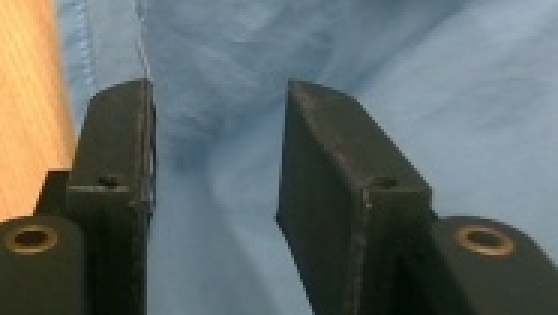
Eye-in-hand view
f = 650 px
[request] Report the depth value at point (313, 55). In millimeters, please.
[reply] approximately 160 millimeters
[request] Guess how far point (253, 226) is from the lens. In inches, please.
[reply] approximately 6.4 inches
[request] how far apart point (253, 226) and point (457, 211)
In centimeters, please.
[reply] approximately 5.2 centimeters
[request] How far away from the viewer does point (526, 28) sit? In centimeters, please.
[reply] approximately 19.7 centimeters
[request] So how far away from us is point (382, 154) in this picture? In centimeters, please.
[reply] approximately 8.6 centimeters
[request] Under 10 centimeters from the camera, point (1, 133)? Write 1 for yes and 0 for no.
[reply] 0
